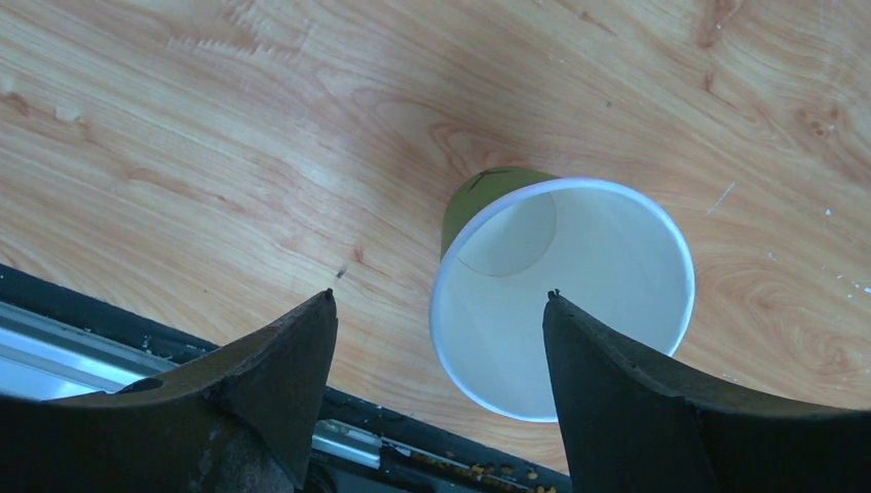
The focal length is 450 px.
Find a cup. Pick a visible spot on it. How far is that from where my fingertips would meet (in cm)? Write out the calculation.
Where the fingertips would meet: at (439, 302), depth ≈ 14.9 cm
Cup: at (545, 231), depth ≈ 25.2 cm
Forward = object depth - fingertip depth = 25.2 - 14.9 = 10.3 cm
Right of the fingertips ≈ 5.9 cm
Down from the fingertips ≈ -2.8 cm
Distance = sqrt(forward^2 + right^2 + down^2) = sqrt(10.3^2 + 5.9^2 + (-2.8)^2) = 12.2 cm
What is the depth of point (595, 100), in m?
0.230
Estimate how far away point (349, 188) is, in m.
0.236
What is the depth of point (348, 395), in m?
0.284
